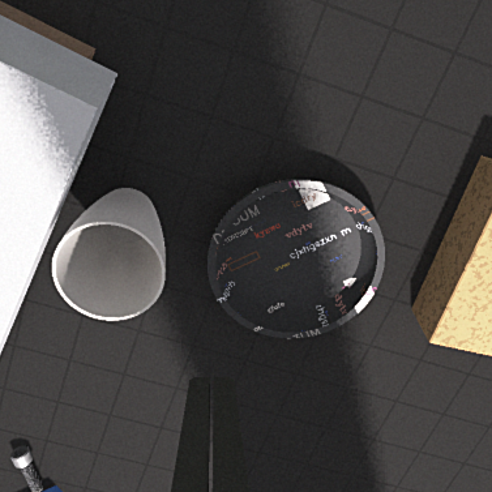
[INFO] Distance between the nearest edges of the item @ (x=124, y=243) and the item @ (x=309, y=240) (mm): 26
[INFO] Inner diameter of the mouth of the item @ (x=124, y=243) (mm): 47
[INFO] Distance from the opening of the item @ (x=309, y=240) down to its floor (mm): 13
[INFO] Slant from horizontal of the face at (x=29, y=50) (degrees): 81
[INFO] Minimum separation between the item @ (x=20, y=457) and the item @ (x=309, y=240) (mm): 169
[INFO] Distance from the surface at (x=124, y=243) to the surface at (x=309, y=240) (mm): 101
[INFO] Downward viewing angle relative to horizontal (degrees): 64
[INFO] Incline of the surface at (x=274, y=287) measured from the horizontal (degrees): 0
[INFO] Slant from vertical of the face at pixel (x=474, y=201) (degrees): 0
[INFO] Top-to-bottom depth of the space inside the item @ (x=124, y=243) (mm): 62
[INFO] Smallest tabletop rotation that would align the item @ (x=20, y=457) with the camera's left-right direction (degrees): 78
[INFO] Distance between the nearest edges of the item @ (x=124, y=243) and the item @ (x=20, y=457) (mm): 158
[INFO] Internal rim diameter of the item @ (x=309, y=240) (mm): 86
